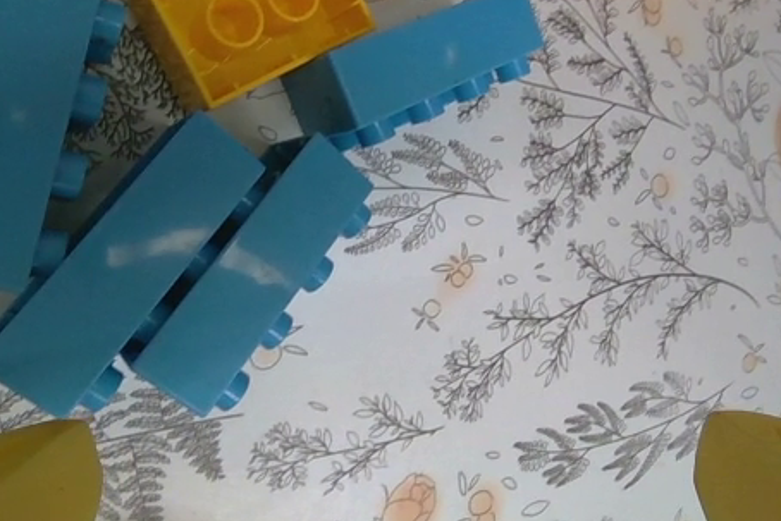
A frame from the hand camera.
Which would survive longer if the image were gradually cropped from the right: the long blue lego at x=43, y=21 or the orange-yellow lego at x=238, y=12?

The long blue lego

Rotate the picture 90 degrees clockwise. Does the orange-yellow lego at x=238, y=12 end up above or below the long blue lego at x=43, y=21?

Below

